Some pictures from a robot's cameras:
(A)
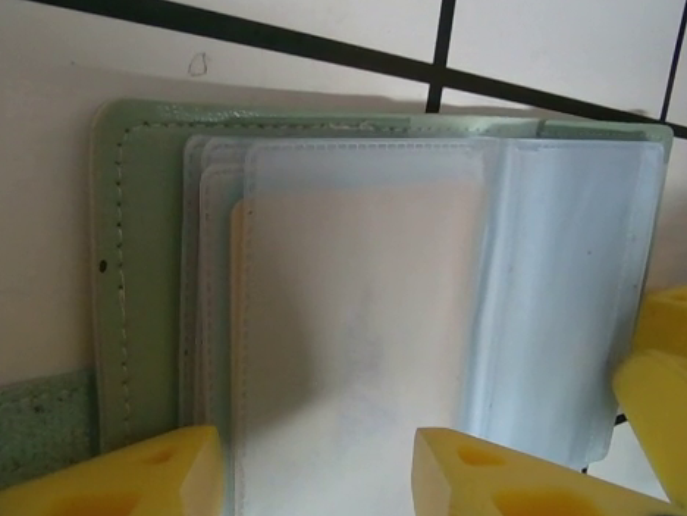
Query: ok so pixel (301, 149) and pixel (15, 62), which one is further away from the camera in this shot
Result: I think pixel (301, 149).
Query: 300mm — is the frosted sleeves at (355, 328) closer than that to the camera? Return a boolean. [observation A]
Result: true
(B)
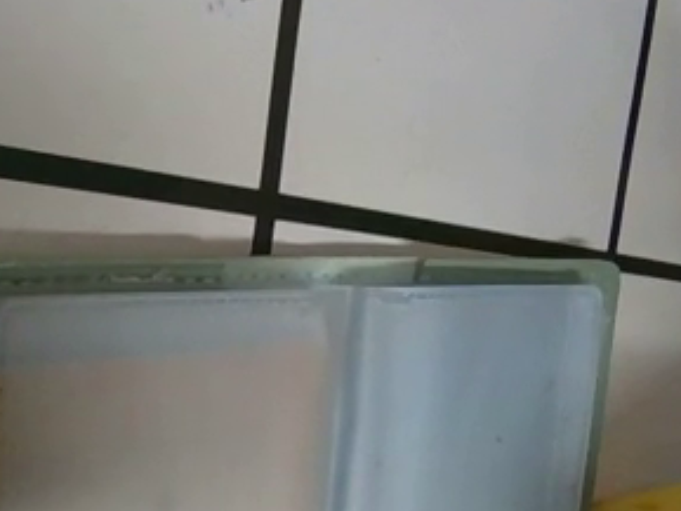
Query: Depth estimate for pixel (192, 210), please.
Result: About 131mm from the camera.
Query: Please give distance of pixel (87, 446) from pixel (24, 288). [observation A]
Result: approx 27mm
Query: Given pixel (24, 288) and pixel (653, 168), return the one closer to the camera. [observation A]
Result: Closer: pixel (24, 288)
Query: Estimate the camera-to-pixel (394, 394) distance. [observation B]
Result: 153mm.
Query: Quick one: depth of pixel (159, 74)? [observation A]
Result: Around 82mm.
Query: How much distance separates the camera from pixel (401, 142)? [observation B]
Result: 162mm.
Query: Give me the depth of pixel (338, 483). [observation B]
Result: Looks like 145mm.
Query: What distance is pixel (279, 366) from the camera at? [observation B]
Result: Looks like 134mm.
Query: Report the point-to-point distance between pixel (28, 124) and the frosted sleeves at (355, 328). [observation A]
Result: Looks like 62mm.
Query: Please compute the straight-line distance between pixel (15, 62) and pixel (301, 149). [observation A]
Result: Just about 41mm.
